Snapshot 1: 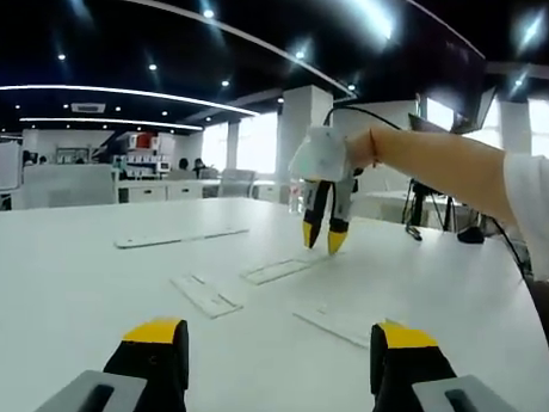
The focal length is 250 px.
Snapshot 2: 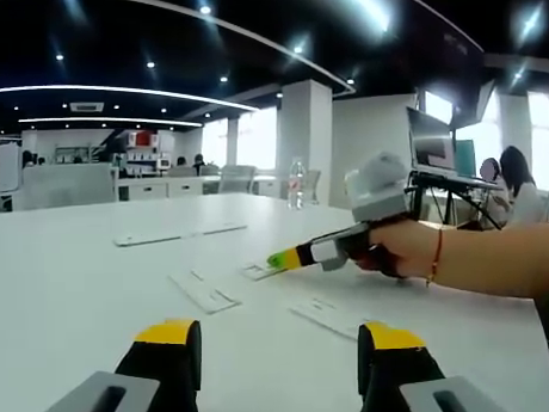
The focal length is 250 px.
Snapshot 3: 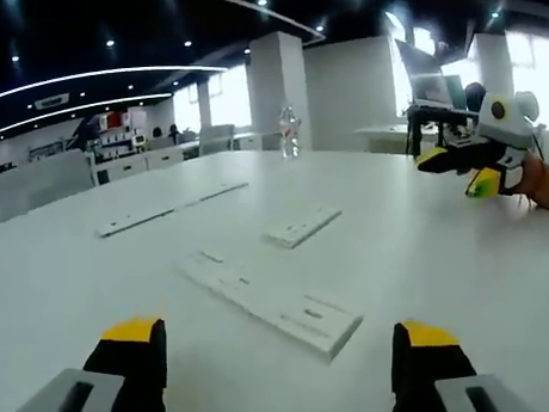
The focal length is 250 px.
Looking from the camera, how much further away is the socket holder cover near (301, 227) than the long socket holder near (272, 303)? 0.111 meters, approximately.
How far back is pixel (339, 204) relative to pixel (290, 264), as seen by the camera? It's 0.130 meters deeper.
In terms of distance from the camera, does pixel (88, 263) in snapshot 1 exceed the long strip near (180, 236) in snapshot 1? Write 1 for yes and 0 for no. 0
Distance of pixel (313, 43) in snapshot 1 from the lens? About 2.925 meters.
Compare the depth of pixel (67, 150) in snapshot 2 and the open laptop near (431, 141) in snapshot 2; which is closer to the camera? The nearer one is the open laptop near (431, 141) in snapshot 2.
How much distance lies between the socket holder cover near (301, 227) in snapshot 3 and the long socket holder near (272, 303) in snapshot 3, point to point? Around 0.123 meters.
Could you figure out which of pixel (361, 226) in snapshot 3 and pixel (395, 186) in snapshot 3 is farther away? pixel (395, 186) in snapshot 3
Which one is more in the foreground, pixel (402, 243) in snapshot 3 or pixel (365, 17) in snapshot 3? The closer one is pixel (402, 243) in snapshot 3.
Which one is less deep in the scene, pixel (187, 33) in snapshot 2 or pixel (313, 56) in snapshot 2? Pixel (187, 33) in snapshot 2 is nearer the lens.
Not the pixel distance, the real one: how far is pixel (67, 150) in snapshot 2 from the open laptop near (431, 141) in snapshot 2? Just about 7.466 meters.
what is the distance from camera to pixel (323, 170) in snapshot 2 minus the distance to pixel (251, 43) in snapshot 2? 1.456 meters more distance.
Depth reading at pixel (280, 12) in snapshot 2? 2.333 meters or so.
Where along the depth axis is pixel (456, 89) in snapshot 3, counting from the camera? The depth is 1.175 meters.
